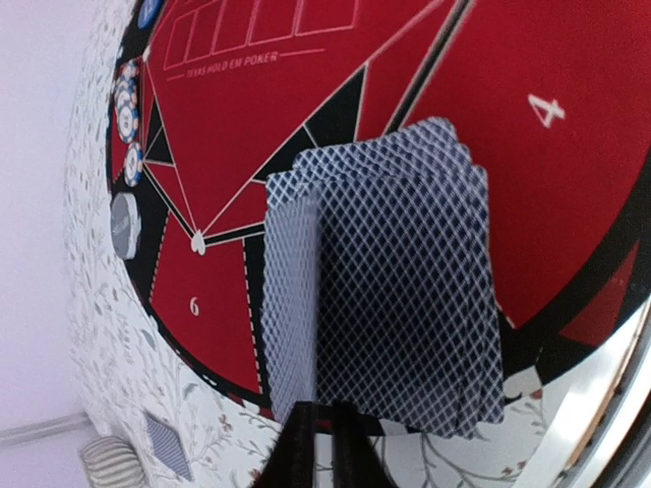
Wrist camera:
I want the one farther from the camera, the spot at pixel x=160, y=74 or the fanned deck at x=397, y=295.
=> the spot at pixel x=160, y=74
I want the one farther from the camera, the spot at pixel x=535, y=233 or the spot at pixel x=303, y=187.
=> the spot at pixel x=303, y=187
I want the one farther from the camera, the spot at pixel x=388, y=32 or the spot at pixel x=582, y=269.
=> the spot at pixel x=388, y=32
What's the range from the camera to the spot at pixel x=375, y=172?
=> 11.2 centimetres
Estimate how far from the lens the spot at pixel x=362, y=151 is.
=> 11.7 centimetres
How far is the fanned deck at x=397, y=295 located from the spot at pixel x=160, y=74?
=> 25.7 centimetres
